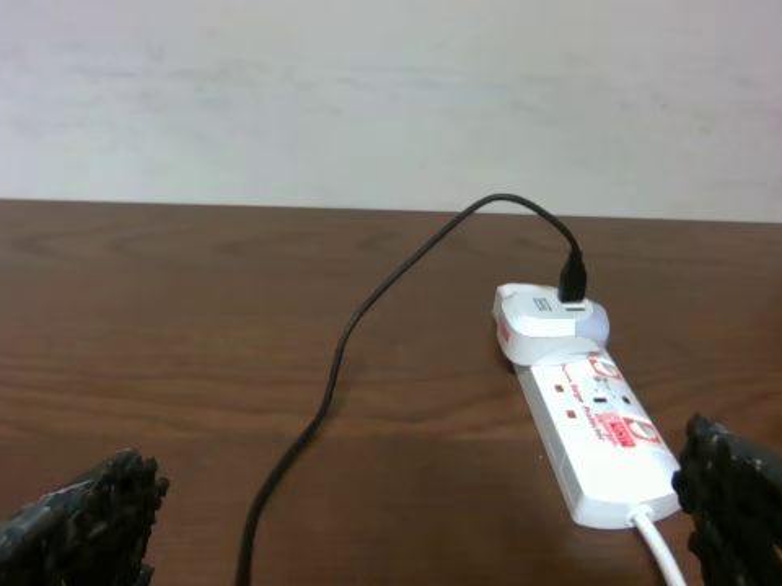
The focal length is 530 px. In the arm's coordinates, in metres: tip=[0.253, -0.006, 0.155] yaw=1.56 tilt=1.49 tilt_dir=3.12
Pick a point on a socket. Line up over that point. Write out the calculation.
Socket: at (595, 427)
Spot straight below the gripper: below the picture
Offset right in the picture ≈ 0.120 m
Offset up in the picture ≈ 0.157 m
Picture right, in the arm's axes = (cos(yaw), sin(yaw)) = (cos(1.56), sin(1.56)) = (0.011, 1.000)
Picture up, in the arm's axes = (-sin(yaw), cos(yaw)) = (-1.000, 0.011)
Move = offset right × picture right + offset up × picture up = 0.120 × (0.011, 1.000) + 0.157 × (-1.000, 0.011) = (-0.156, 0.122) m
Target = tip + move = (0.253, -0.006) + (-0.156, 0.122) = (0.097, 0.116) m
Length of the move = √((-0.156)² + 0.122²) = 0.198 m
Lined up before moving (within 0.02 m)? 0.198 ≥ 0.02, so no
